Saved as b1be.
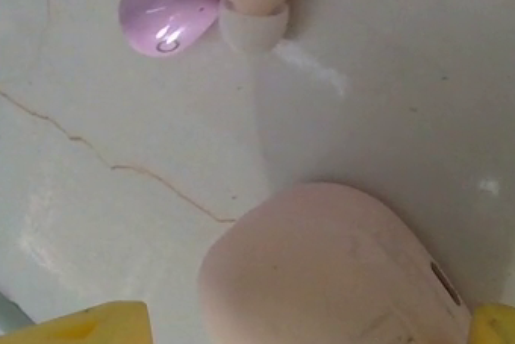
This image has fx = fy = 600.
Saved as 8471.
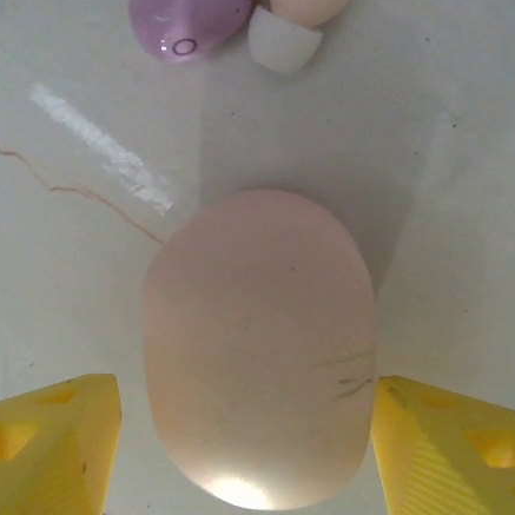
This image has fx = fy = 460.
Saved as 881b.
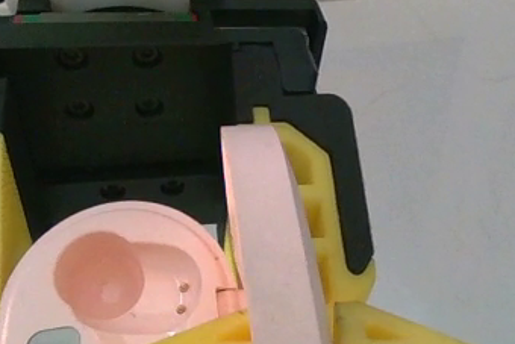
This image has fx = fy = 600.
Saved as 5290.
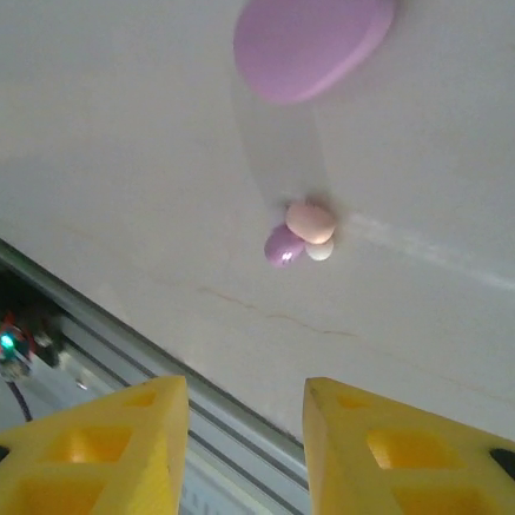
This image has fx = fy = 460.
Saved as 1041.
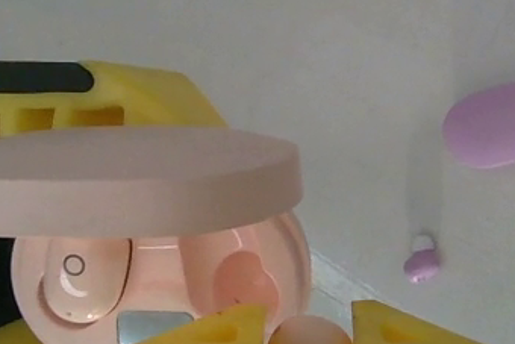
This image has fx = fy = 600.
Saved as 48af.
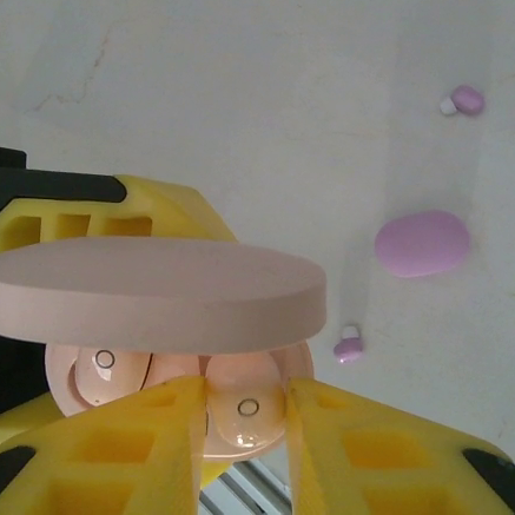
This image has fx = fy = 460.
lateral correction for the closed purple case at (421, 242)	right
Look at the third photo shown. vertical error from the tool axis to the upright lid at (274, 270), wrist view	up by 1 inch
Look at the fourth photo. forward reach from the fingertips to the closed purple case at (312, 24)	4 inches
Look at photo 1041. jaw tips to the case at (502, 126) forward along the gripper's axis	8 inches
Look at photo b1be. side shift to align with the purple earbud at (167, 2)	left by 1 inch
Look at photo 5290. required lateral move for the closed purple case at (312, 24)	right
